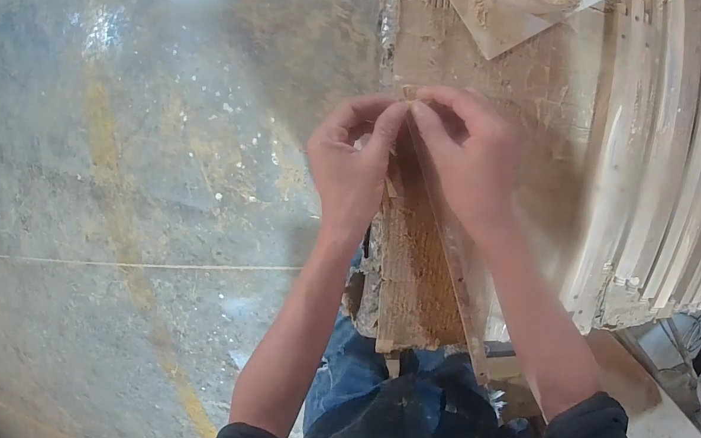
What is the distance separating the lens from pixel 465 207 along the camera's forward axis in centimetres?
29.9

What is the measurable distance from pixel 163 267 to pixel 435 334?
121.2 cm

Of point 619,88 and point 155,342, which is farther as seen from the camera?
point 155,342

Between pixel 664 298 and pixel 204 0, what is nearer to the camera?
pixel 664 298

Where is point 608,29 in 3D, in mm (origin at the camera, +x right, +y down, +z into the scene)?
(283, -213, 289)

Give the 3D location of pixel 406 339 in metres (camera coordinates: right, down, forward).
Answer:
(0.074, 0.163, 0.468)

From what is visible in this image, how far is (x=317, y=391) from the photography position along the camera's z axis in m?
0.532

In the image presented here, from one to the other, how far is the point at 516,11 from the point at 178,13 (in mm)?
1057

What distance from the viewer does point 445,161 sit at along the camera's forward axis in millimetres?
304

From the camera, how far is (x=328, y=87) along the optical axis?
1.019m

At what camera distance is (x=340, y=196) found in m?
0.313

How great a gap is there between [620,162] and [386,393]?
17.53 inches

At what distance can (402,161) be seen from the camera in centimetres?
37.4

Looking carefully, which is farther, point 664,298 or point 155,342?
point 155,342

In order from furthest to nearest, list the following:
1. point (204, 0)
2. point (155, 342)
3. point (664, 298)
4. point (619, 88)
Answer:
point (155, 342) → point (204, 0) → point (664, 298) → point (619, 88)

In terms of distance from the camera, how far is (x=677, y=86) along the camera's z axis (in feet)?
0.908

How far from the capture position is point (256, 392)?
12.82 inches

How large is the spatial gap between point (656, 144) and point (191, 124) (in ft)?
3.899

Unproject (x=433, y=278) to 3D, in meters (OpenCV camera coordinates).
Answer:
(0.100, 0.073, 0.433)

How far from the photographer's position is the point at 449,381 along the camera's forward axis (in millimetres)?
517

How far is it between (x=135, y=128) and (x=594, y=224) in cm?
131.6

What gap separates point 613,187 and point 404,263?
0.276 meters

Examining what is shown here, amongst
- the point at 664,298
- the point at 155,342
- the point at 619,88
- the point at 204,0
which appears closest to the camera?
the point at 619,88
